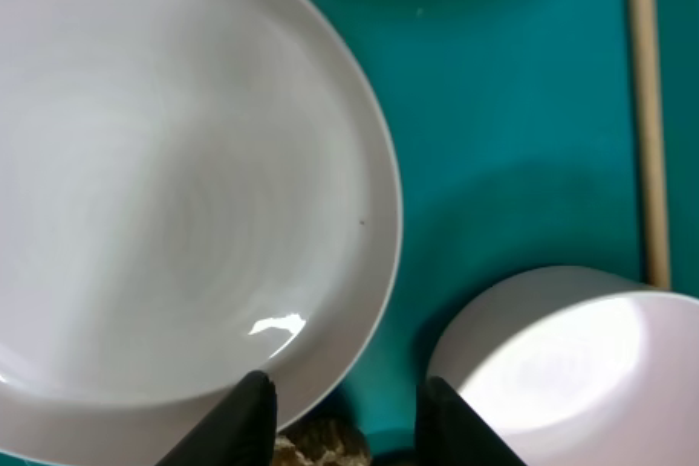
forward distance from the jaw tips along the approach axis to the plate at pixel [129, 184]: 8.5 centimeters
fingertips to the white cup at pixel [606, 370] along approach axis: 9.4 centimeters
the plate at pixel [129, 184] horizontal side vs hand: Left
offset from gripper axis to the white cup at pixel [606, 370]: 11.4 centimeters right / 8.0 centimeters down
